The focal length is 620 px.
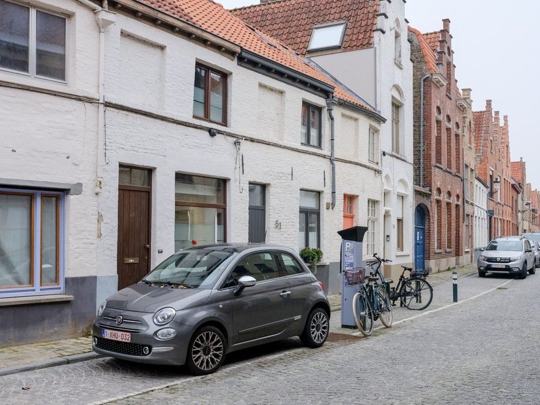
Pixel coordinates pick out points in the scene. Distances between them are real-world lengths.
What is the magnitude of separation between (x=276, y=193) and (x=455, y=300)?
5536 mm

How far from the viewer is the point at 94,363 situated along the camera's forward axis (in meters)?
8.63

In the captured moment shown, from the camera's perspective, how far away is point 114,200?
11.2m

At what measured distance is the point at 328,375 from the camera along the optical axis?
7920mm

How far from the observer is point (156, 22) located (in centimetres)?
1234

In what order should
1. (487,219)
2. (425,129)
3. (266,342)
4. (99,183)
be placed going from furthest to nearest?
1. (487,219)
2. (425,129)
3. (99,183)
4. (266,342)

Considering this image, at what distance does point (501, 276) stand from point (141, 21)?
2052 cm

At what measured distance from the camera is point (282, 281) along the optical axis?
9580mm

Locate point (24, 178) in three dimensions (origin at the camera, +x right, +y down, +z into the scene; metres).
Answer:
(-3.86, -0.37, 9.73)

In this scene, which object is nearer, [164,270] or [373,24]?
[164,270]

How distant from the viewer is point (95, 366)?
8.47 metres

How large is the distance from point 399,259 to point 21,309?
1685 centimetres

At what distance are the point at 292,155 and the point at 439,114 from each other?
586 inches

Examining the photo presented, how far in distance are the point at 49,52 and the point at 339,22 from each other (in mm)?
15200

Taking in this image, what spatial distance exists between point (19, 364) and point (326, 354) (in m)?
4.42

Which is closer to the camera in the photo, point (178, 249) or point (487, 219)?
point (178, 249)

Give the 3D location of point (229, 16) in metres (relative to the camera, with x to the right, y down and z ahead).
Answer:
(-1.19, -5.47, 18.56)

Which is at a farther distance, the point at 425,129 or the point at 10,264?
the point at 425,129

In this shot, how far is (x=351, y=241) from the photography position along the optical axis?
1278 centimetres

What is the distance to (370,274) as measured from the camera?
40.4 ft

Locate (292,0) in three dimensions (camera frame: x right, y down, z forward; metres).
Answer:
(0.87, -7.99, 25.11)

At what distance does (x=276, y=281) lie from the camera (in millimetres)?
9478

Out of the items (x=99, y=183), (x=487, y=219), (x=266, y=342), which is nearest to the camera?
(x=266, y=342)
